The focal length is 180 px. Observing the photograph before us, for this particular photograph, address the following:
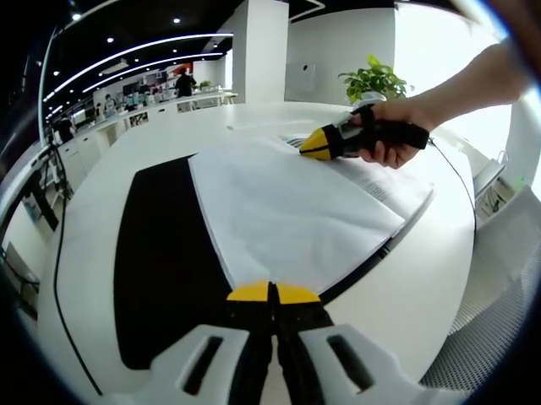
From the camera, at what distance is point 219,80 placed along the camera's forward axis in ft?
16.652

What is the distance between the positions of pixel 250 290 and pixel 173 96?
190.89 inches

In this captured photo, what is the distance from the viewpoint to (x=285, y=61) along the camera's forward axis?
2280mm

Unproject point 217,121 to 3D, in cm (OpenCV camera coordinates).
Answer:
(-18.6, -27.1, 53.6)

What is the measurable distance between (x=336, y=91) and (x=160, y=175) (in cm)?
308.3

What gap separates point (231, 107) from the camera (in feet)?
2.649

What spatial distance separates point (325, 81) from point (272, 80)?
93.5 centimetres

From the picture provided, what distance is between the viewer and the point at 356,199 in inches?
7.67

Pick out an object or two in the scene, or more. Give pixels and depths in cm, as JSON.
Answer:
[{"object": "blank page", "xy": [287, 212], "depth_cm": 18.2}]

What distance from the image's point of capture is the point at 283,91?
2644 mm

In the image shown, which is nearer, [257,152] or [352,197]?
[352,197]

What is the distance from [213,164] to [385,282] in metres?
0.277

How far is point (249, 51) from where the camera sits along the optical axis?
1935 mm

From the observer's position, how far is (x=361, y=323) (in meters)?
0.094

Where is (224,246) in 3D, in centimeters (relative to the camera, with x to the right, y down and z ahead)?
(-4.2, 3.9, 14.8)

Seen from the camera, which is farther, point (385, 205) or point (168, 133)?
point (168, 133)

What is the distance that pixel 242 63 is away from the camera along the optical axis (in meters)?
2.119

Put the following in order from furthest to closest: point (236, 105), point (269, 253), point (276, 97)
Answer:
point (276, 97), point (236, 105), point (269, 253)
